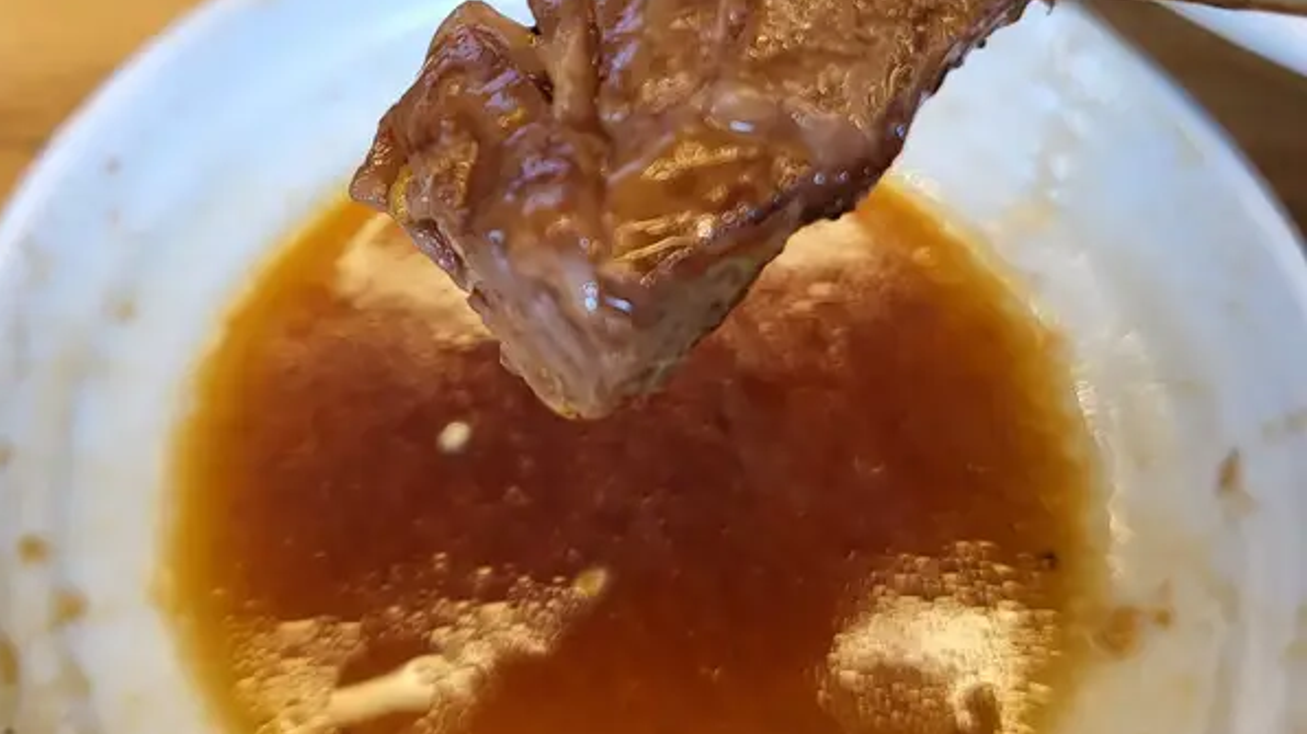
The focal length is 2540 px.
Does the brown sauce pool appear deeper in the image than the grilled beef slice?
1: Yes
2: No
1: Yes

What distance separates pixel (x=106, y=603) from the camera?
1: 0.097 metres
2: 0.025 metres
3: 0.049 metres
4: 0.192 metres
4: 0.192 metres

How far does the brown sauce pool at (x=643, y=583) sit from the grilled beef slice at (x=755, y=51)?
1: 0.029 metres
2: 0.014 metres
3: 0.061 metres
3: 0.061 metres

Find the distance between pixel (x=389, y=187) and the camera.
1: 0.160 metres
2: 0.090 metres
1: 0.160 metres

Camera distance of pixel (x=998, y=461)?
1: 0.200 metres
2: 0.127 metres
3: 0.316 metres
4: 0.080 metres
1: 0.200 metres

